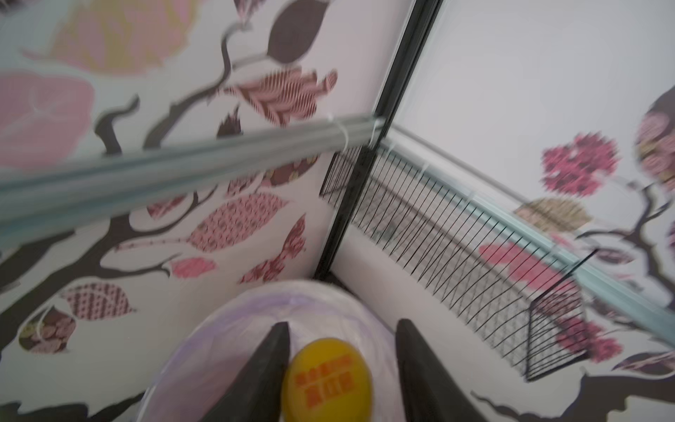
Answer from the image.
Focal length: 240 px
depth margin point (388, 34) over point (157, 58): 194 mm
point (467, 259) distance from lens: 478 mm
point (382, 345) distance from viewpoint: 290 mm
point (606, 378) distance from viewpoint: 403 mm
lens-to-point (62, 316) distance: 220 mm
point (229, 257) camera depth: 370 mm
